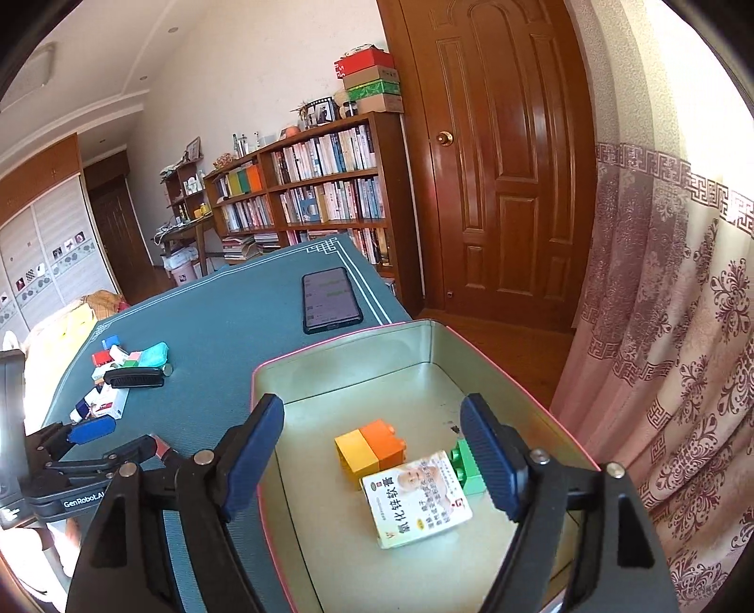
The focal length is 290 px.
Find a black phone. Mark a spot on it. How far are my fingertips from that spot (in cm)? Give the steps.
Where the fingertips would meet: at (373, 402), depth: about 12.9 cm
Black phone: at (331, 305), depth: about 39.8 cm
Forward = object depth - fingertip depth = 39.8 - 12.9 = 26.9 cm
Right of the fingertips: about -5.6 cm
Down from the fingertips: about -6.0 cm
Straight-line distance = sqrt(forward^2 + right^2 + down^2) = sqrt(26.9^2 + (-5.6)^2 + (-6.0)^2) = 28.1 cm
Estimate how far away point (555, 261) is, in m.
1.099
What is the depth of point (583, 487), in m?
0.056
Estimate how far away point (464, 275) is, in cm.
142.1
